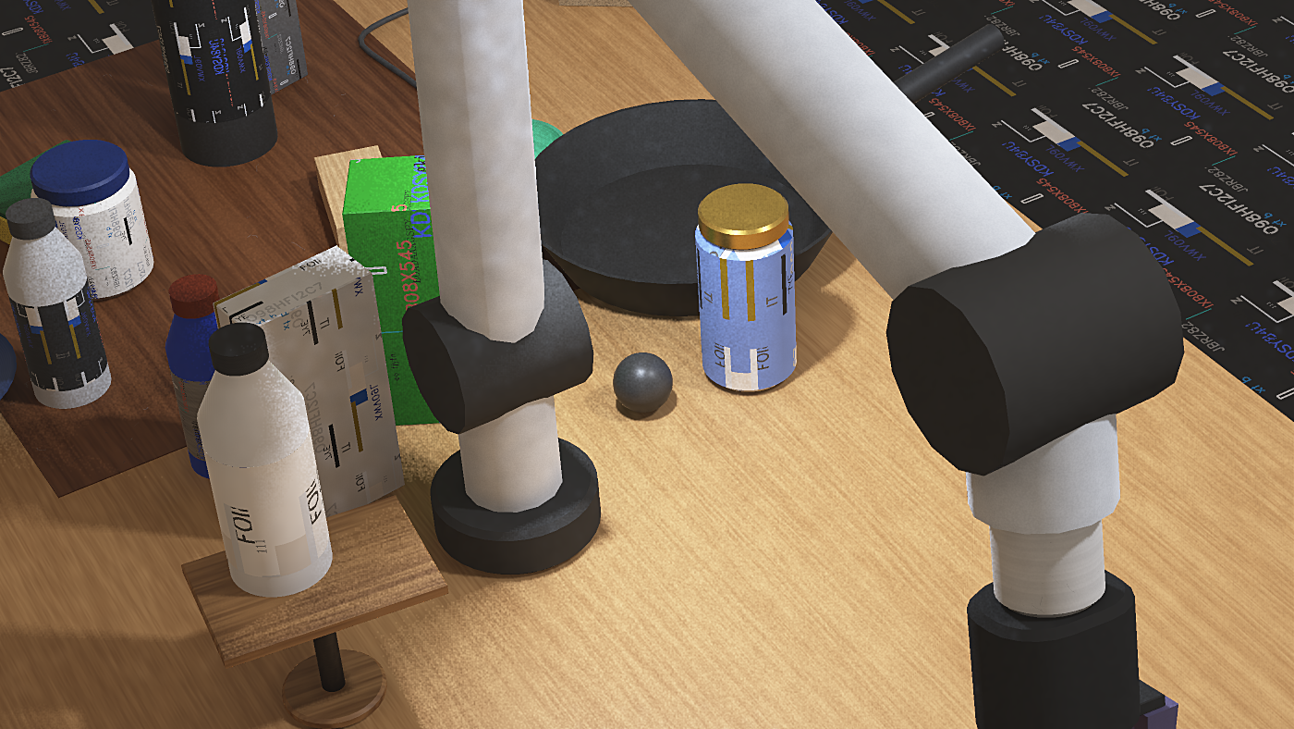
Let me know the depth of the jar seen at 746,287. Use a full sentence.
Answer: Looking through the camera, the jar seen at 746,287 is about 1.58 m away.
Let me know the depth of the box seen at 331,369. Use a full sentence.
Answer: Looking through the camera, the box seen at 331,369 is about 1.49 m away.
Let me know the depth of the bottle seen at 262,468. Use a full sentence.
Answer: Looking through the camera, the bottle seen at 262,468 is about 1.30 m away.
Let me know the depth of the spot at pixel 264,543. Use a full sentence.
Answer: Looking through the camera, the spot at pixel 264,543 is about 1.34 m away.
Let me know the depth of the spot at pixel 393,351. Use a full sentence.
Answer: Looking through the camera, the spot at pixel 393,351 is about 1.59 m away.
Let me know the depth of the spot at pixel 1126,680. Use a full sentence.
Answer: Looking through the camera, the spot at pixel 1126,680 is about 1.01 m away.
For this image, determine the depth of the spot at pixel 1255,341. Use a full sentence.
Answer: Along the camera's viewing axis, the spot at pixel 1255,341 is 2.91 m out.
What distance separates the spot at pixel 590,127 from the camera? Use a full sentence.
Answer: The camera is separated from the spot at pixel 590,127 by 1.83 m.
